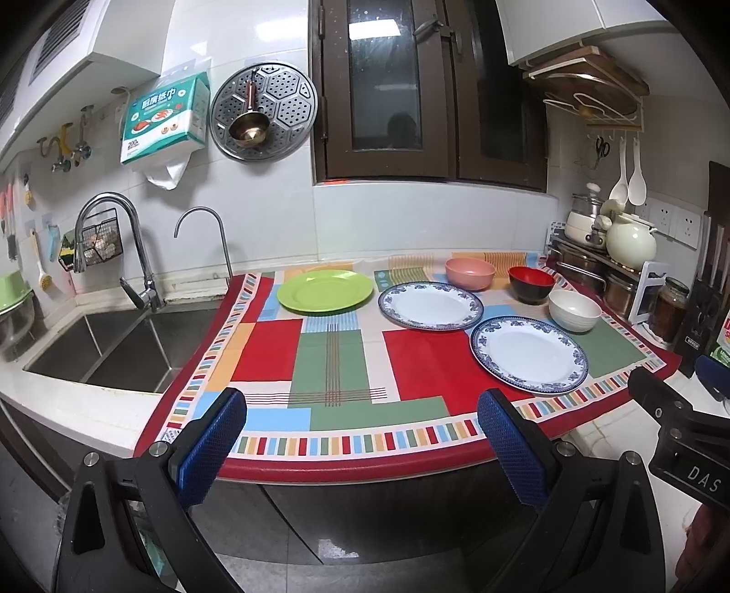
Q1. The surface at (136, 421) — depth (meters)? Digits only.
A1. 0.287

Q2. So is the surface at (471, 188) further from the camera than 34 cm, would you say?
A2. yes

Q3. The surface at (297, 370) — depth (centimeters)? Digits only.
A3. 41.0

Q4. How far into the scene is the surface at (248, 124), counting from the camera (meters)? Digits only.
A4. 0.521

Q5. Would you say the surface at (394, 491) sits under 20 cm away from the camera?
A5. no

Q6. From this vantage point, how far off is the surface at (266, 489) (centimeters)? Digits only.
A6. 30.0

